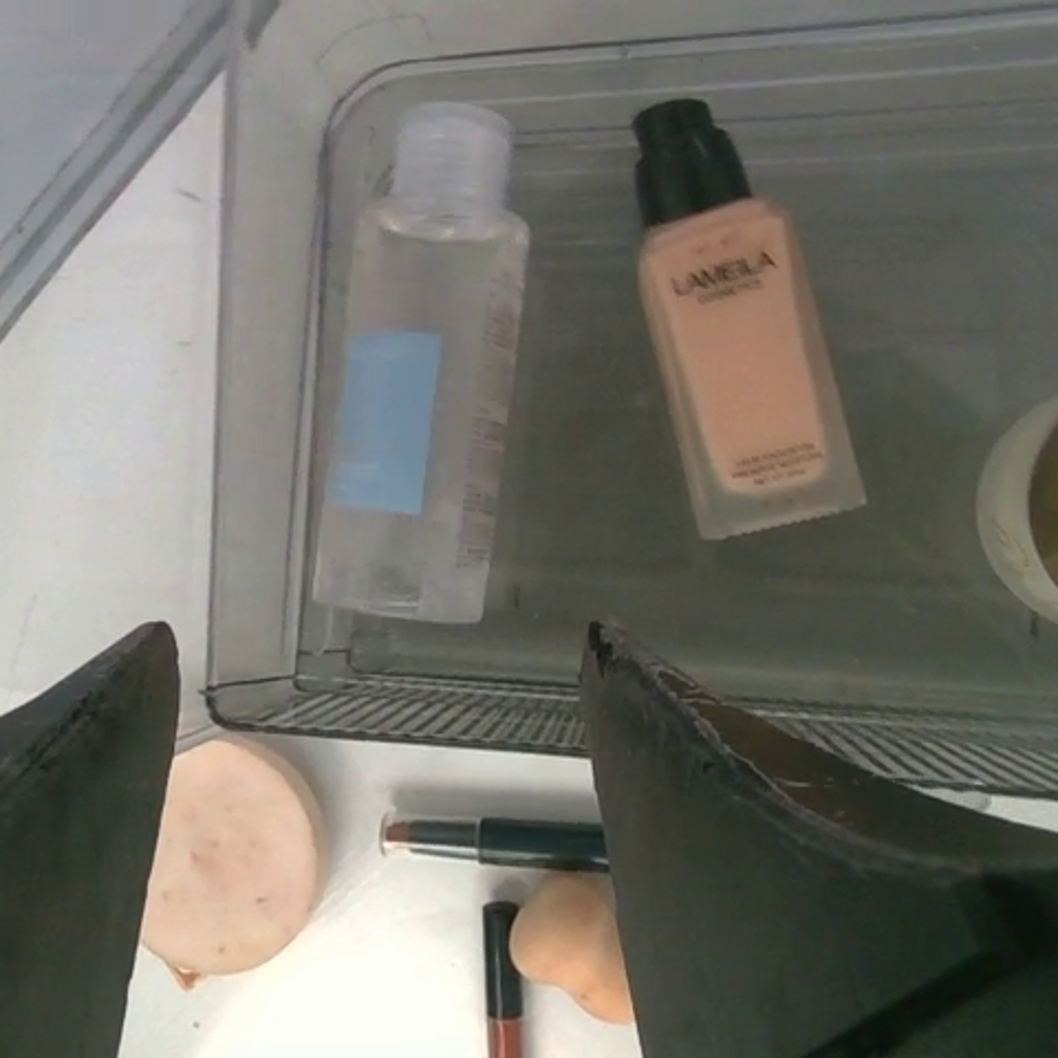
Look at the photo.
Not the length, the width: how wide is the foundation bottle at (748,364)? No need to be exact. 3 centimeters
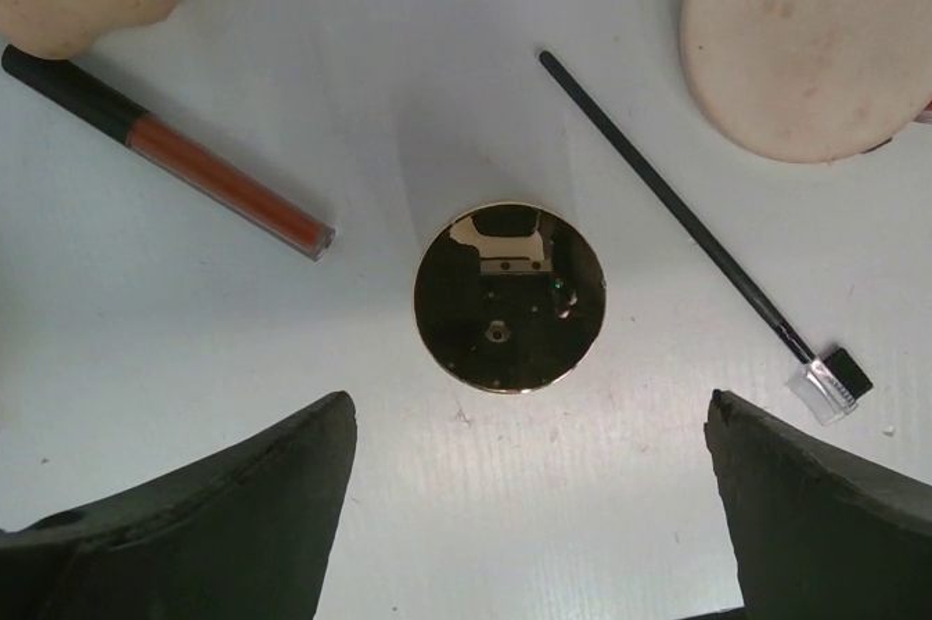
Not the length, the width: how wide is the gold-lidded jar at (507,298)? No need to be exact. 5 centimeters
